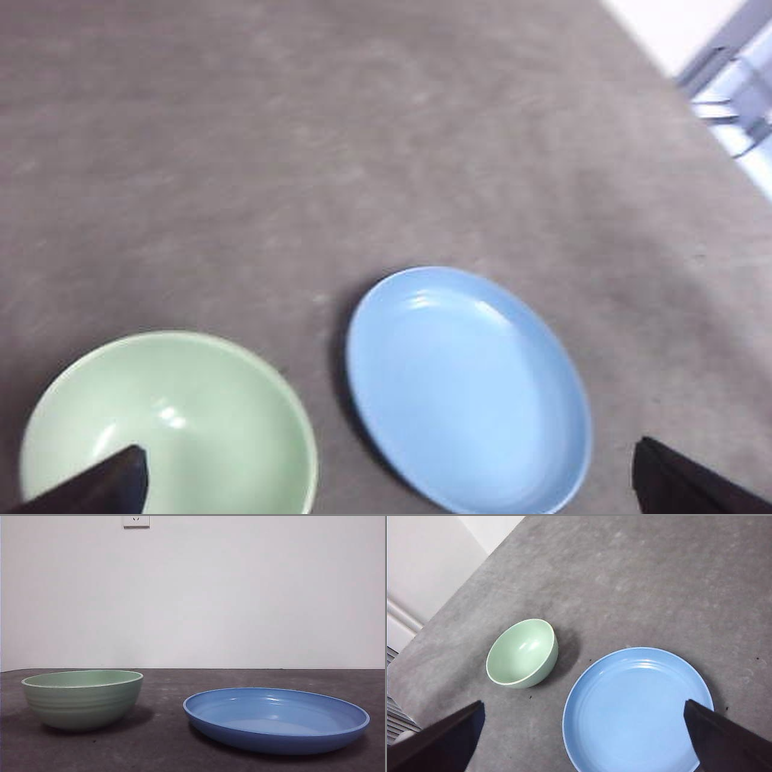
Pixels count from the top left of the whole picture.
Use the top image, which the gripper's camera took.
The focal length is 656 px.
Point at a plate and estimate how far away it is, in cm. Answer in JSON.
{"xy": [471, 393], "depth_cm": 49.0}
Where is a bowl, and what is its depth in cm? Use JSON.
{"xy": [169, 463], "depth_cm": 36.4}
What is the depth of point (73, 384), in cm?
32.2
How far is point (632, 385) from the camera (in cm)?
58.6
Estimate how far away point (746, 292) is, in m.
0.767
